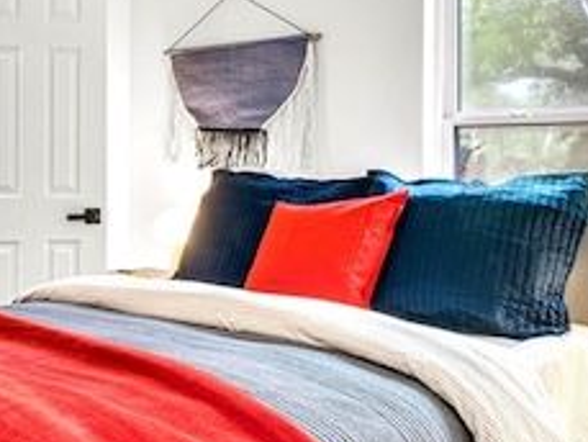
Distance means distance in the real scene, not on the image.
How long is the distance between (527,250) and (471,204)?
0.19 metres

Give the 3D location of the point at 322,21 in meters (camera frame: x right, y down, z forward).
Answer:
(0.10, -0.78, 3.53)

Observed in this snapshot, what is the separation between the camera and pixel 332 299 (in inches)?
96.8

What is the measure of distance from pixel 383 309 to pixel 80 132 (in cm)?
184

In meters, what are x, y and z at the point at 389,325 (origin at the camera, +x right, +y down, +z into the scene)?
(0.20, 0.23, 2.07)

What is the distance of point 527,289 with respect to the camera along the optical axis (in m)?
2.38

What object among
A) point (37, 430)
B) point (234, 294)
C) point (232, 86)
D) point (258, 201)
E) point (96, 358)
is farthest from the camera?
point (232, 86)

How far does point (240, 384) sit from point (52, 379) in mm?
347

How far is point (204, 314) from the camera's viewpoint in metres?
2.21

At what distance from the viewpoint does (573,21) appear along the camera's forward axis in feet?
9.99

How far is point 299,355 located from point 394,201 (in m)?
0.80

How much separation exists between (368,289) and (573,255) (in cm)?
52

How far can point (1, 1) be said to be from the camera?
3566 millimetres

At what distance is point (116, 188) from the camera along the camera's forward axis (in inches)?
166

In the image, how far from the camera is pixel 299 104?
11.8ft

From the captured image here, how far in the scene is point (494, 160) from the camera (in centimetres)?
320

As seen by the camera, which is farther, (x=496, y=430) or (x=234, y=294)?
(x=234, y=294)

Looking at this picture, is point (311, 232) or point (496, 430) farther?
point (311, 232)

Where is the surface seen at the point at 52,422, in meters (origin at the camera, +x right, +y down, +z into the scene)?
(-0.36, 0.30, 1.30)

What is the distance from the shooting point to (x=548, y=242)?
2418 mm

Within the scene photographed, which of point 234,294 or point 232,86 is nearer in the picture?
point 234,294

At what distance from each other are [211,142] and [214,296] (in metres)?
1.77

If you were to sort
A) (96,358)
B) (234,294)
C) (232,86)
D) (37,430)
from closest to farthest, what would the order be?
1. (37,430)
2. (96,358)
3. (234,294)
4. (232,86)
